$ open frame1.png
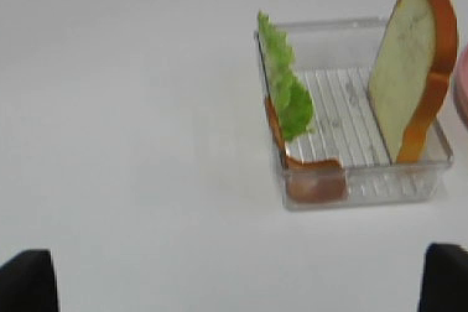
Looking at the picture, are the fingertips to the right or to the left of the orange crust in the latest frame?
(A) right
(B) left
(B) left
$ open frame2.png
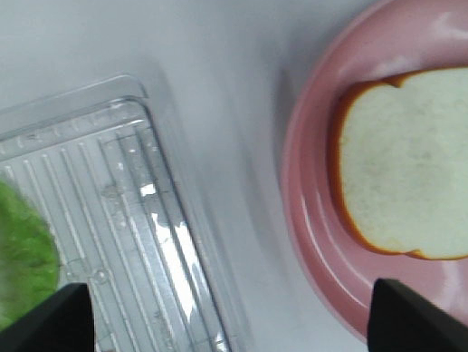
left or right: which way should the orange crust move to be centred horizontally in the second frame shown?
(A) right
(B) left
(B) left
